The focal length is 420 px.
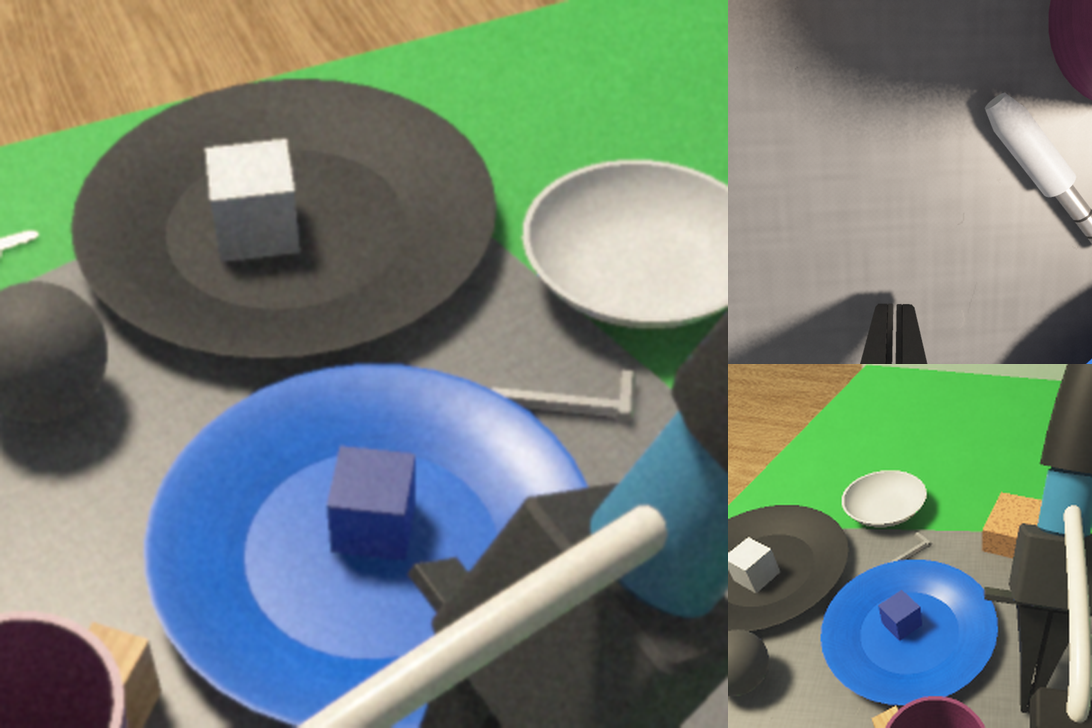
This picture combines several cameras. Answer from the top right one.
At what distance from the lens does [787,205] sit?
125 mm

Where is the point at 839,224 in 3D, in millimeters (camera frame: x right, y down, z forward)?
(-22, 13, 129)

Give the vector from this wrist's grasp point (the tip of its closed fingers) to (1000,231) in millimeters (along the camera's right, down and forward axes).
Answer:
(34, -23, 8)

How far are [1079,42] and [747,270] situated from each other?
0.372 ft

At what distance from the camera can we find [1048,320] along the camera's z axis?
0.148 m

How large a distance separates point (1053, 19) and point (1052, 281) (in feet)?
0.274

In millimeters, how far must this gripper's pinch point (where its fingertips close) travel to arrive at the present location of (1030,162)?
60

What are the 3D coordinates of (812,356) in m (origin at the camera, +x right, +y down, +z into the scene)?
(-0.032, 0.057, 0.137)

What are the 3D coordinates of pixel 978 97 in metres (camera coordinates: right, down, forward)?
(0.021, -0.025, 0.127)

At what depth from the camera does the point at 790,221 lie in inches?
4.97

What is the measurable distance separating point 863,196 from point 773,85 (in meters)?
0.041

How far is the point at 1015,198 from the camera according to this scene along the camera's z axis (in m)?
0.136

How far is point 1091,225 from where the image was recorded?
13.3 centimetres

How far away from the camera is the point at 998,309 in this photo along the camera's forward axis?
0.144m

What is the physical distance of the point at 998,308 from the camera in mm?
144

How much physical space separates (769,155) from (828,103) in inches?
0.90

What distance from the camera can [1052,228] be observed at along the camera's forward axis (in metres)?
0.141

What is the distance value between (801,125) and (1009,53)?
6.5cm

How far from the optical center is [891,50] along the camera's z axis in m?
0.120

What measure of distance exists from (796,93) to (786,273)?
0.054 metres

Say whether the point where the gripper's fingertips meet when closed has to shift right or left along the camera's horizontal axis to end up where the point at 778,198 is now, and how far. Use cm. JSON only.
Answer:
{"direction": "left", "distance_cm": 3.4}
